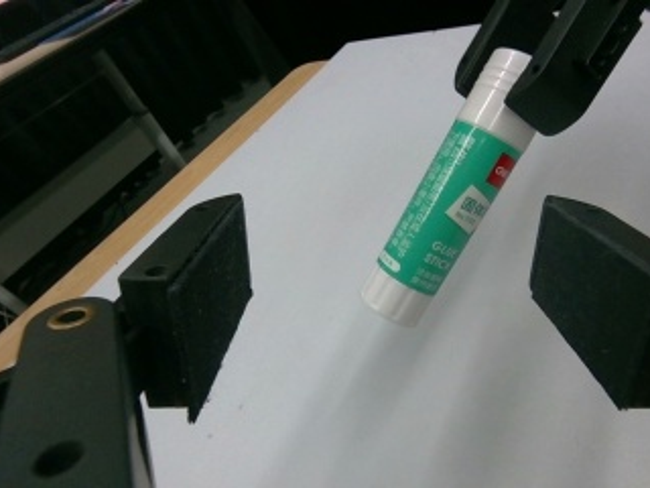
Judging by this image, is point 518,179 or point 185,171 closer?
point 518,179

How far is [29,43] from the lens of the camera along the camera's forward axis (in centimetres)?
127.8

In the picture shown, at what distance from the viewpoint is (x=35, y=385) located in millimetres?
61

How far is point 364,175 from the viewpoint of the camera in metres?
0.345

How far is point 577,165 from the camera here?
26.0 centimetres

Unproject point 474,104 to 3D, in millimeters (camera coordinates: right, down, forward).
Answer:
(49, -45, 141)

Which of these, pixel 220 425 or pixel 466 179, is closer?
pixel 466 179

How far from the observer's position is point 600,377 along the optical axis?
8.4 cm

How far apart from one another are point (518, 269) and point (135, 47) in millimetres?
2240

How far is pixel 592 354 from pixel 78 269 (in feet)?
1.559

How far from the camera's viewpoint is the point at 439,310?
22.8 centimetres

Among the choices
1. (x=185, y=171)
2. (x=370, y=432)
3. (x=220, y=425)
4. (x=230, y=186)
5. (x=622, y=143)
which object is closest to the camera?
(x=370, y=432)

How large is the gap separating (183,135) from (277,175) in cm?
206.6

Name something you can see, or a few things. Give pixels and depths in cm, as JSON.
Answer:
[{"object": "glue stick", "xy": [447, 204], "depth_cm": 14.5}]

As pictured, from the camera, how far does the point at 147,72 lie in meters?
2.106

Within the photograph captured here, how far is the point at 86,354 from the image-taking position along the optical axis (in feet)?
0.216

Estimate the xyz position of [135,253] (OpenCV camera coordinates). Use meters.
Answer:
(-0.162, 0.008, 0.391)

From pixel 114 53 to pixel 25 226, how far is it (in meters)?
0.918
